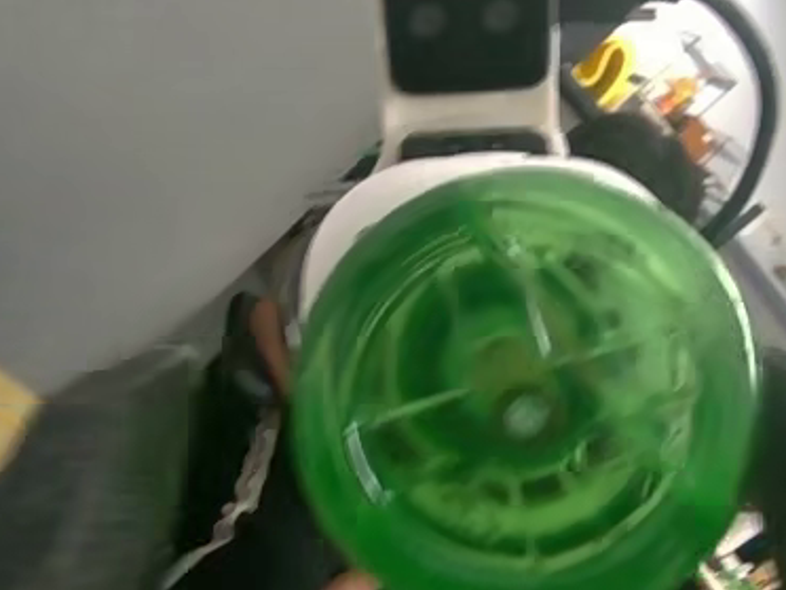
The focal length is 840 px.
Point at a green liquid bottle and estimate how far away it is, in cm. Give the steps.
Location: (525, 396)
Opposite edges: (302, 355), (749, 445)
Apparent size = √((749 - 302)² + (445 - 355)²) = 456 px
Real size ≈ 4.8 cm
Depth = focal length · real size / apparent size = 840 · 4.8 / 456 = 8.8 cm
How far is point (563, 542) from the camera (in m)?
0.09
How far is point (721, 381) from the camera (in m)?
0.09
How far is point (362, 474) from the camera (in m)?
0.09
